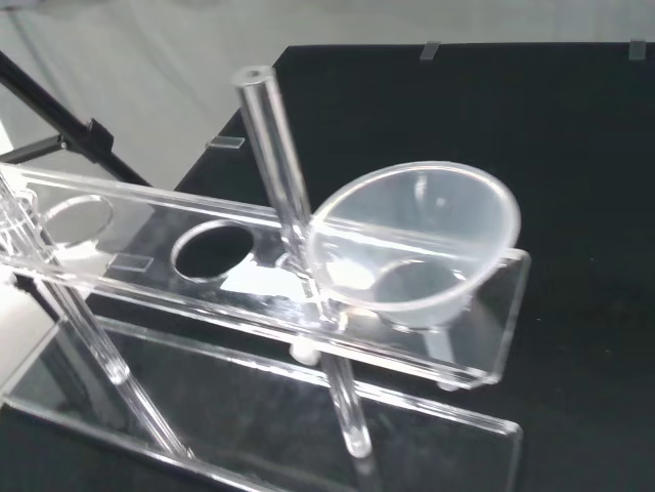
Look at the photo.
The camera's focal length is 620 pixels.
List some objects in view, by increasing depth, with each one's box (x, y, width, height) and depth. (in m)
clear plastic funnel: [306, 162, 214, 166]; 0.305 m
clear acrylic rack: [0, 68, 529, 424]; 0.457 m
black tripod: [0, 51, 149, 350]; 0.665 m

